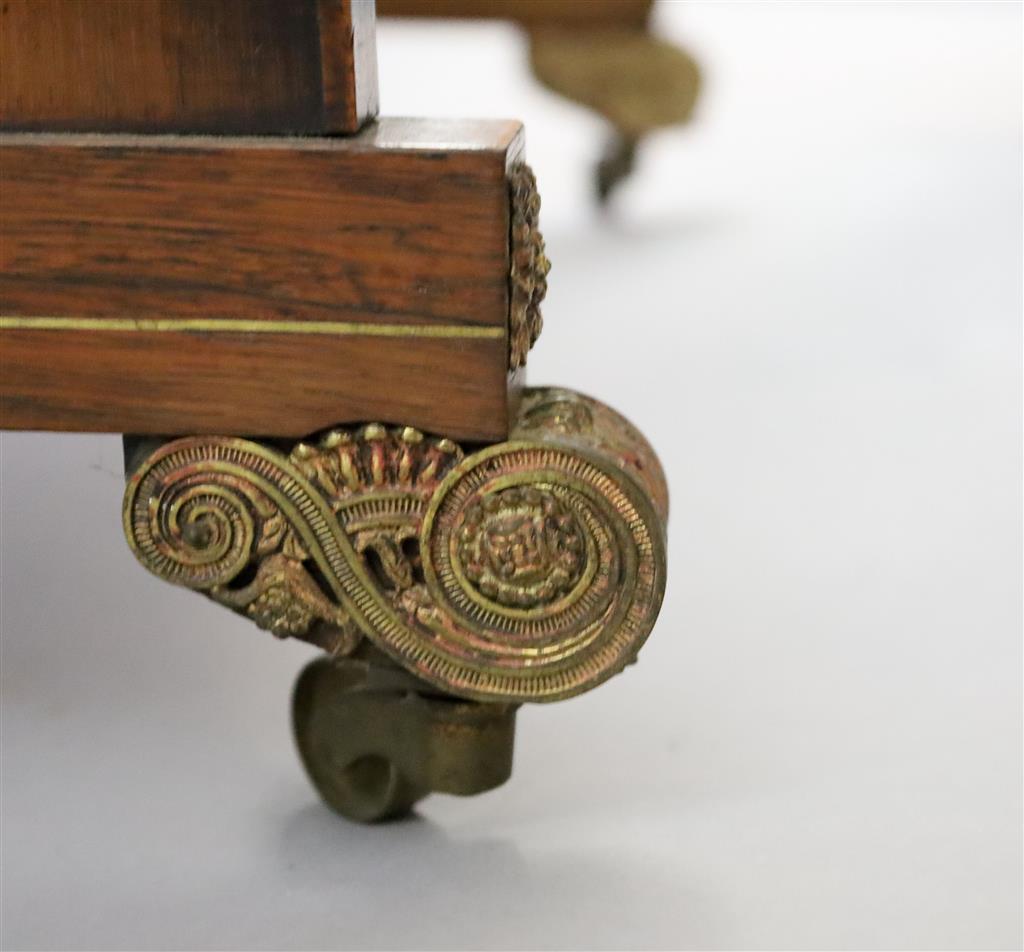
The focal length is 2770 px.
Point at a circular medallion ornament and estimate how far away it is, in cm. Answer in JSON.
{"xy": [520, 548], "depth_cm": 51.6}
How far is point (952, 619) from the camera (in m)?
0.700
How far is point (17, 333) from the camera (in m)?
0.516
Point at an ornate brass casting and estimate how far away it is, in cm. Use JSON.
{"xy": [423, 573], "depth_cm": 52.6}
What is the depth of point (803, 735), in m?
0.635
